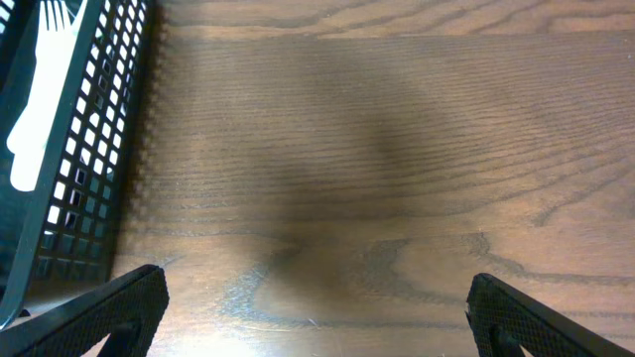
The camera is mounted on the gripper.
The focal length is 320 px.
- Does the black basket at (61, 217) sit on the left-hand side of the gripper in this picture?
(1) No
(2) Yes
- (2) Yes
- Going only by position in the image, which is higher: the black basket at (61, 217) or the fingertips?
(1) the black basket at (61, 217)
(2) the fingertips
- (1) the black basket at (61, 217)
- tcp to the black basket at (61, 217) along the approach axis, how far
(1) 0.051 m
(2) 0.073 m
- (2) 0.073 m
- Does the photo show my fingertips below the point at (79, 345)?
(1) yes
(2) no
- (2) no
